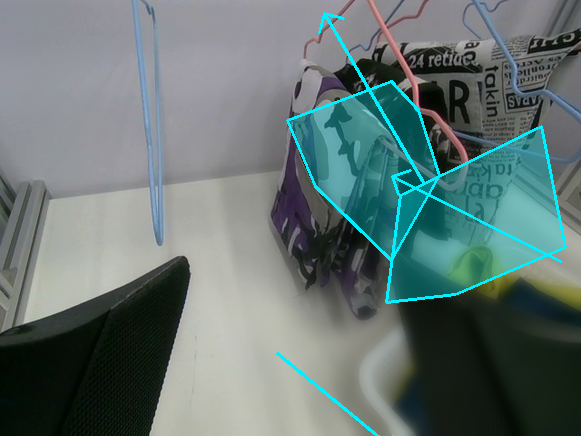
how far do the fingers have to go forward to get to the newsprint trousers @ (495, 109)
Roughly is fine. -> 25cm
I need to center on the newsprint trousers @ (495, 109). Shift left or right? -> right
